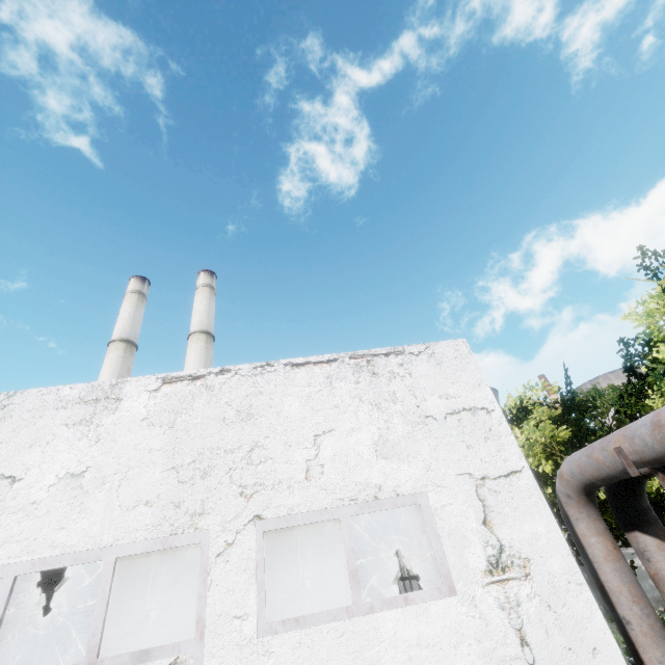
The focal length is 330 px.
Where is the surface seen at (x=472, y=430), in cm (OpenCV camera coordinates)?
(250, 176, 596)

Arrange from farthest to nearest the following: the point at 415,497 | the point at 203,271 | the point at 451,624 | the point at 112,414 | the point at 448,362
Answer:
the point at 203,271, the point at 448,362, the point at 112,414, the point at 415,497, the point at 451,624

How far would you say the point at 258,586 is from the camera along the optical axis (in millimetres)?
4555

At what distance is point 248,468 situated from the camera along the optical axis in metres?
5.45

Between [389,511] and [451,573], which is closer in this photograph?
[451,573]

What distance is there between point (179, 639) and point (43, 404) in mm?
18991

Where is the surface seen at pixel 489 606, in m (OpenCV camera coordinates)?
(2.12, 3.69, 4.48)

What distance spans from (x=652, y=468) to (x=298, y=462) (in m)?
4.96

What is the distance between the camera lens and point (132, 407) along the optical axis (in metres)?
6.01

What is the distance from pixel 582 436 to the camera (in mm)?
8711

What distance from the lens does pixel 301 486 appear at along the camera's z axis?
17.4 feet

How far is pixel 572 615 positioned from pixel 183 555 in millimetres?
21576

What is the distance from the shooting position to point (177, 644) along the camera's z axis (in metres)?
4.18

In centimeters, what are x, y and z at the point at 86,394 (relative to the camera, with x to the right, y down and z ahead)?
(-454, 114, 614)

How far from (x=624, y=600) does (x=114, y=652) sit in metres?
14.2

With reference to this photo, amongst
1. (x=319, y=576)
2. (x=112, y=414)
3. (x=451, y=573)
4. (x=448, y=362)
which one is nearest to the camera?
(x=451, y=573)

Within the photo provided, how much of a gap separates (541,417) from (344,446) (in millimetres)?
7618

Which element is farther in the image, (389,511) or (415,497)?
(389,511)

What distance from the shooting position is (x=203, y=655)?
4129 millimetres

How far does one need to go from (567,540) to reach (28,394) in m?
14.1

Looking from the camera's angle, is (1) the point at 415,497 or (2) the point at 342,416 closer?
(1) the point at 415,497

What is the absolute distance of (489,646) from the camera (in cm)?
423

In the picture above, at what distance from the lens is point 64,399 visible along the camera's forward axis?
239 inches
